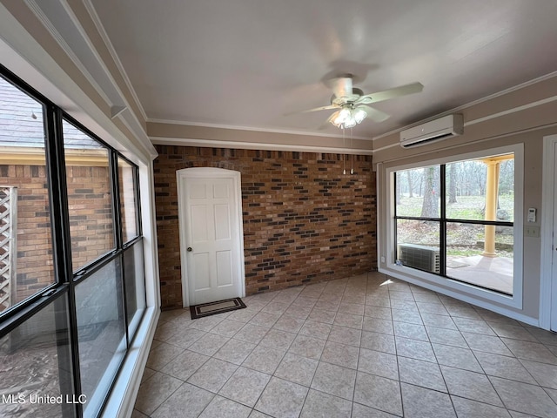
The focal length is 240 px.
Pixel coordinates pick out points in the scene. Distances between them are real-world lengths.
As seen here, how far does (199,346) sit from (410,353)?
2126 mm

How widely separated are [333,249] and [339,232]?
33 cm

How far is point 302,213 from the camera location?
415 cm

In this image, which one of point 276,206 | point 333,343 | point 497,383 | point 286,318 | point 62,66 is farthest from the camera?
point 276,206

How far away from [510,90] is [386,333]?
9.81ft

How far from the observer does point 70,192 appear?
4.30 ft

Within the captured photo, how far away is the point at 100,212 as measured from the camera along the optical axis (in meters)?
1.78

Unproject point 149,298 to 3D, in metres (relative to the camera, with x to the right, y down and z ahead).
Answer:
(-1.66, 1.15, 3.04)

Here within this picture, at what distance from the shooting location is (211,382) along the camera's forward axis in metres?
2.00

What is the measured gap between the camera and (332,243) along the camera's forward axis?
4.41m

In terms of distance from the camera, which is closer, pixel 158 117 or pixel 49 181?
pixel 49 181

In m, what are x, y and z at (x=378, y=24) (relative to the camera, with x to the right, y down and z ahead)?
(0.66, -1.22, 1.57)

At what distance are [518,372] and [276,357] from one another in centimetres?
205

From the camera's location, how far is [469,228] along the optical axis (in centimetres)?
338

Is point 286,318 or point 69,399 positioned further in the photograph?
point 286,318

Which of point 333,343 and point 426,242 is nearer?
point 333,343

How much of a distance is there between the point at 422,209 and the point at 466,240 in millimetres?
789

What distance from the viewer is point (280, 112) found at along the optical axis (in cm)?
309

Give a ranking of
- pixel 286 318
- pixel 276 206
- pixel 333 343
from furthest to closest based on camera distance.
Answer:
pixel 276 206 → pixel 286 318 → pixel 333 343

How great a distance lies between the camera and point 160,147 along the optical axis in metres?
3.29

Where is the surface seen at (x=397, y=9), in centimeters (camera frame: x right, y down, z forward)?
(72, -122, 145)

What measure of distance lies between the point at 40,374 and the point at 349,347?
2336 mm

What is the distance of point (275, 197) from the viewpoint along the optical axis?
3.93m
